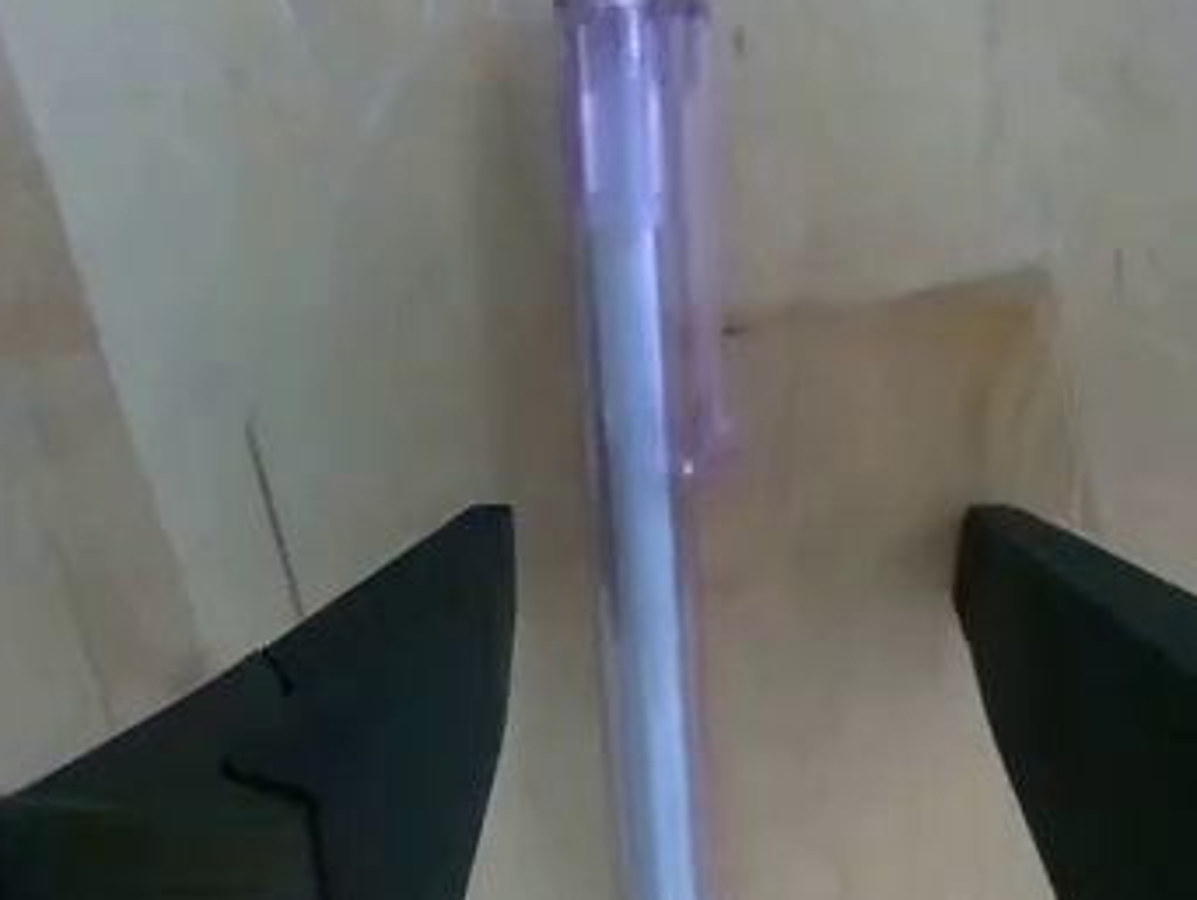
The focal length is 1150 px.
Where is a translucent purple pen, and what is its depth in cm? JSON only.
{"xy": [638, 82], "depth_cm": 9.8}
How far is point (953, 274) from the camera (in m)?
0.104
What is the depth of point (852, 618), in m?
0.111
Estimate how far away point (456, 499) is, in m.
0.111
